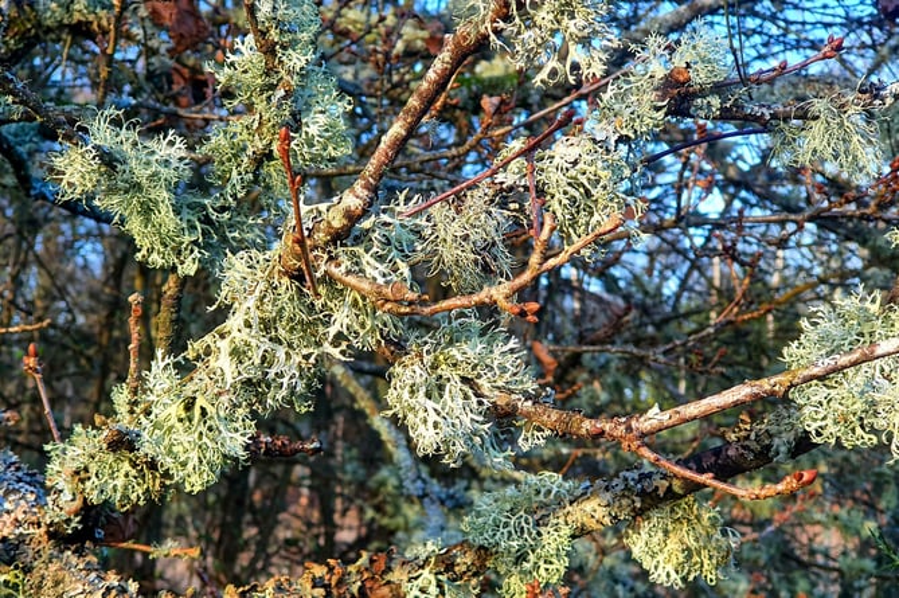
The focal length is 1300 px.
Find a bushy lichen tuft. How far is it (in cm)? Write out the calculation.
Location: (261, 339)
Endpoints: (260, 410), (264, 251)
Size in pixels = sqrt((264 - 260)^2 + (410 - 251)^2) = 159 px
Real size: about 6.6 cm
Distance from the camera = focal length * real size / size in pixels = 1300 * 6.6 / 159 = 54.0 cm
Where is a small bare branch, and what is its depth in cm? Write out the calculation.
Location: (42, 390)
Endpoints: (28, 344), (58, 441)
Size in pixels = sqrt((58 - 28)^2 + (441 - 344)^2) = 102 px
Real size: about 4.8 cm
Distance from the camera = focal length * real size / size in pixels = 1300 * 4.8 / 102 = 61.2 cm
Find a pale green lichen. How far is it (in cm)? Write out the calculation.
Location: (137, 188)
Endpoints: (86, 124), (200, 257)
Size in pixels = sqrt((200 - 86)^2 + (257 - 124)^2) = 175 px
Real size: about 7.9 cm
Distance from the camera = focal length * real size / size in pixels = 1300 * 7.9 / 175 = 58.7 cm
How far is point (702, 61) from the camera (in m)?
0.534
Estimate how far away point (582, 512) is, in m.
0.584
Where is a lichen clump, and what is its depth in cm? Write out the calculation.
Location: (681, 543)
Endpoints: (624, 539), (735, 546)
Size in pixels = sqrt((735 - 624)^2 + (546 - 539)^2) = 111 px
Real size: about 5.0 cm
Distance from the camera = focal length * real size / size in pixels = 1300 * 5.0 / 111 = 58.6 cm
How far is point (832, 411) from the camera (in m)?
0.524
